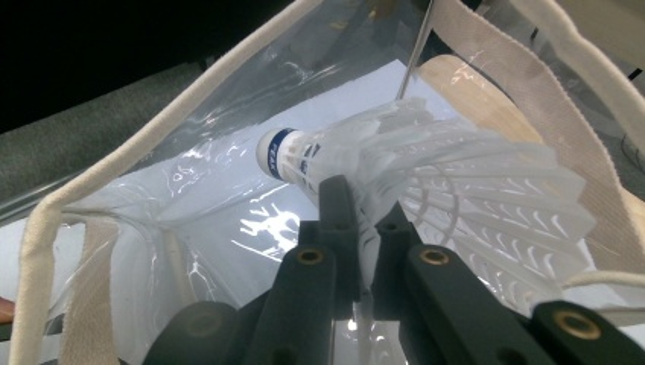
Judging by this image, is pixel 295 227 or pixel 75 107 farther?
pixel 75 107

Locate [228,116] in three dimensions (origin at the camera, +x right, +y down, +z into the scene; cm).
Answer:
(-10.6, -7.5, 37.7)

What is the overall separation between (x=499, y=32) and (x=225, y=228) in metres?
0.253

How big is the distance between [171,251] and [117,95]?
1225 mm

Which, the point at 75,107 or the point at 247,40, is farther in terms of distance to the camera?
the point at 75,107

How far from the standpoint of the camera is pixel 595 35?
1.174 metres

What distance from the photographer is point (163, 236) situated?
293 mm

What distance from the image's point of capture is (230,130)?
0.365 m

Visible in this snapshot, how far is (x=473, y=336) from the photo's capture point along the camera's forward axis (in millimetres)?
49

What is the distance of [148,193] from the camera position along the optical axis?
32.1cm

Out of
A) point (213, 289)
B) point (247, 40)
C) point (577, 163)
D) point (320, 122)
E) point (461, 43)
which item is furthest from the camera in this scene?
point (320, 122)

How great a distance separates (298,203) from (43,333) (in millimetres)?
224

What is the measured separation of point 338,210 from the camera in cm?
8.7

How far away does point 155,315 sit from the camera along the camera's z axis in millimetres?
260

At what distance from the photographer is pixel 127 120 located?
3.910 ft

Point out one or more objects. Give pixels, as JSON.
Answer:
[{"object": "white feathered shuttlecock", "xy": [425, 163]}]

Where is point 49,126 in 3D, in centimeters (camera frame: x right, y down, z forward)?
(-97.5, -19.6, 117.3)

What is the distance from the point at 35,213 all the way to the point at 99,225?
4.7 cm
